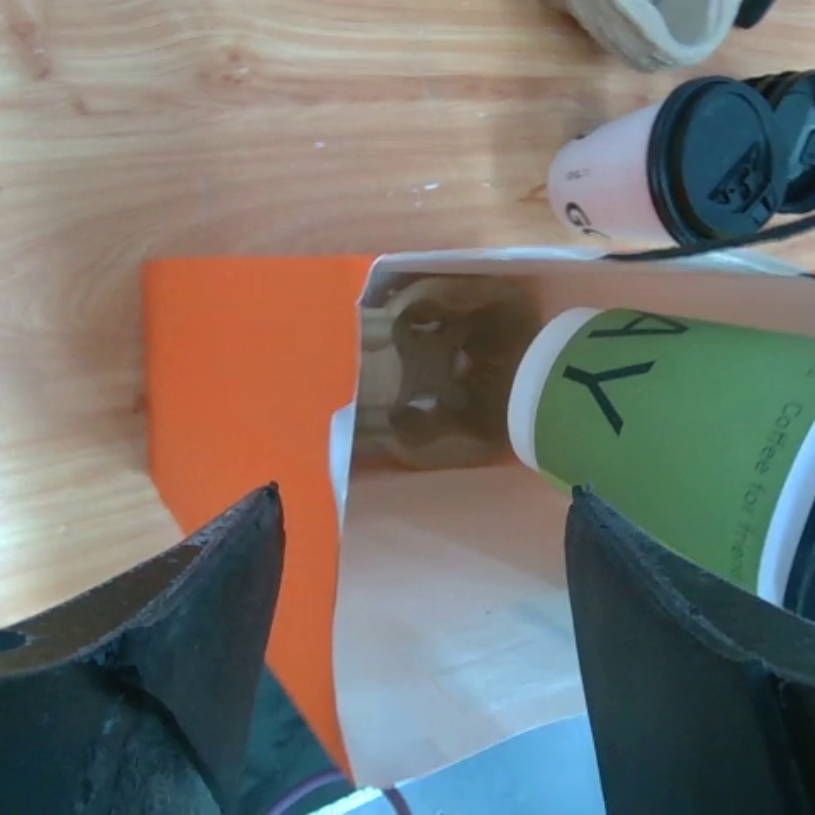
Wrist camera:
Of the two candidates, the white cup at (623,170) and the green cup at (717,423), the one nearest the TCP is the green cup.
